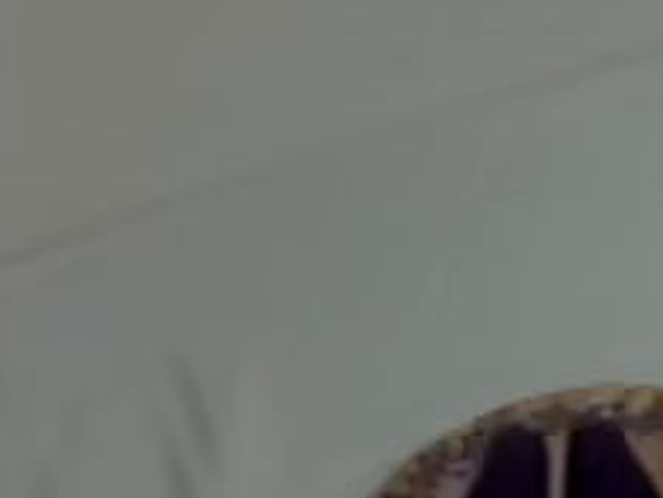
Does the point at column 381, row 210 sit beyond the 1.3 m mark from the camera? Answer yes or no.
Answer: no
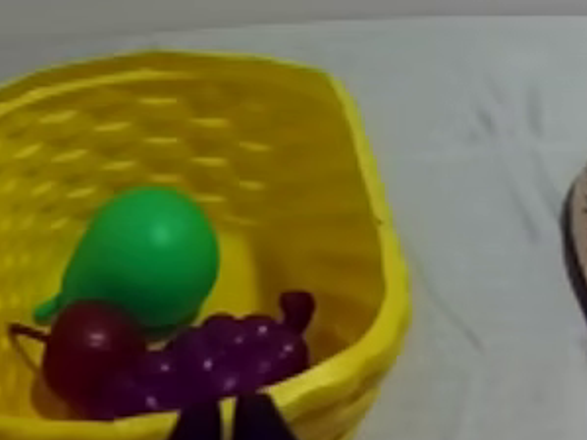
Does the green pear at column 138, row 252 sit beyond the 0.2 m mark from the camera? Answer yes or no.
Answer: yes
